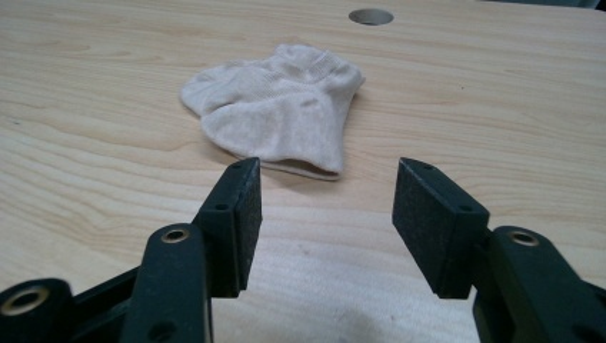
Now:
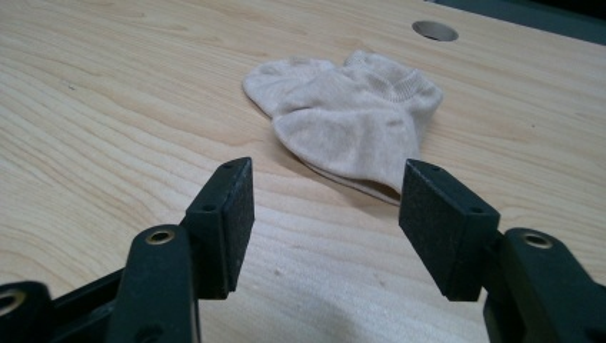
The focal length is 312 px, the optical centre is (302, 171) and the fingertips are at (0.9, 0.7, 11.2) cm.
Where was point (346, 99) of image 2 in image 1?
[264, 89]
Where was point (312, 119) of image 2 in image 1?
[233, 112]
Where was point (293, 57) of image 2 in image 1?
[228, 62]
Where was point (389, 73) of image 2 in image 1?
[308, 60]
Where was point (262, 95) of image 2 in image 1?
[195, 100]
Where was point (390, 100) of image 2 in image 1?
[306, 83]
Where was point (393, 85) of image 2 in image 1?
[307, 68]
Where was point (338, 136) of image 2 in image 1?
[259, 124]
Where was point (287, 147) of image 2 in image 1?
[215, 143]
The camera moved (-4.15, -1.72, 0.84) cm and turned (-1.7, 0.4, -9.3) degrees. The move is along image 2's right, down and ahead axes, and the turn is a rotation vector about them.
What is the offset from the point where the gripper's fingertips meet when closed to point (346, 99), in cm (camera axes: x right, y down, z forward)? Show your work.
Same point in image 1: (264, 89)
Lens distortion: small
With the camera's turn undone = (264, 89) rotated by (1.7, -0.4, 9.3) degrees = (276, 74)
Shift in x = 276 - 346 = -70 px
Pixels from centre = 276 - 302 = -26 px
Depth = (focal length * move right - pixels from centre * move ahead) / shift = (312 * (-4.15) - (-26) * 0.84) / (-70) = (-1294.8 - (-21.84)) / (-70) = -1272.96 / (-70) = 18.2 cm
Right of the camera = (x - centre x) * depth / focal length = (346 - 302) * 18.2 / 312 = 2.6 cm
Down from the camera = (y - centre y) * depth / focal length = (99 - 171) * 18.2 / 312 = -4.2 cm
From the fingertips = (right, down, depth) - fingertips = (2.6, -4.2, 18.2) - (0.9, 0.7, 11.2) = (1.7, -4.9, 7.0) cm
Between the fingers? no
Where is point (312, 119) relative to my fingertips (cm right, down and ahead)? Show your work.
Same point in image 1: (233, 112)
Lens distortion: small
With the camera's turn undone = (233, 112) rotated by (1.7, -0.4, 9.3) degrees = (242, 92)
Shift in x = 242 - 312 = -70 px
Pixels from centre = 242 - 302 = -60 px
Depth = (focal length * move right - pixels from centre * move ahead) / shift = (312 * (-4.15) - (-60) * 0.84) / (-70) = (-1294.8 - (-50.4)) / (-70) = -1244.4 / (-70) = 17.8 cm
Right of the camera = (x - centre x) * depth / focal length = (312 - 302) * 17.8 / 312 = 0.6 cm
Down from the camera = (y - centre y) * depth / focal length = (119 - 171) * 17.8 / 312 = -3.0 cm
From the fingertips = (right, down, depth) - fingertips = (0.6, -3.0, 17.8) - (0.9, 0.7, 11.2) = (-0.3, -3.7, 6.6) cm
Between the fingers? no
